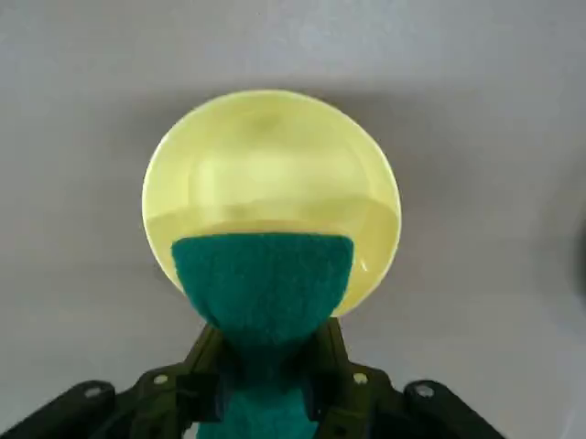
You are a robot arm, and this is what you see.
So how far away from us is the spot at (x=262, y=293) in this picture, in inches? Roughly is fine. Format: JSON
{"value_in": 5}

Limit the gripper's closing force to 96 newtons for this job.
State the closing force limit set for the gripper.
The closing force limit is 96 newtons.

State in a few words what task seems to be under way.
Wiping a dish

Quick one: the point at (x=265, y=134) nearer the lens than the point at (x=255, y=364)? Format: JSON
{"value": false}

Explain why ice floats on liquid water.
Ice floats because it is less dense than liquid water.

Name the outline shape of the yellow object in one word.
Round

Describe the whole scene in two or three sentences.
A dark gripper holds a piece of soft-looking teal green material over a shiny yellow dish. The dish rests on a plain grey surface. Part of something dark shows at the right edge.

